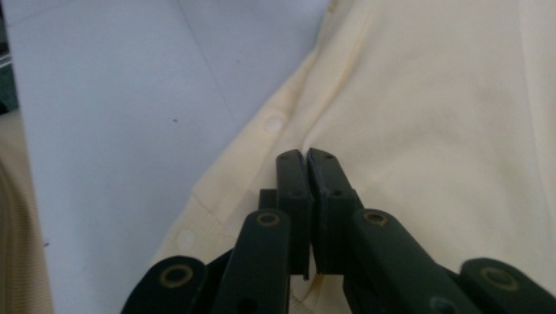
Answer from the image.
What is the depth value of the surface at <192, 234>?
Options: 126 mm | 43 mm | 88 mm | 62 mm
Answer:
126 mm
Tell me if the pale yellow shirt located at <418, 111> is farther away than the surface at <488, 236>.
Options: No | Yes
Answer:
Yes
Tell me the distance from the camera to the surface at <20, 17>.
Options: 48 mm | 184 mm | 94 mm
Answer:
184 mm
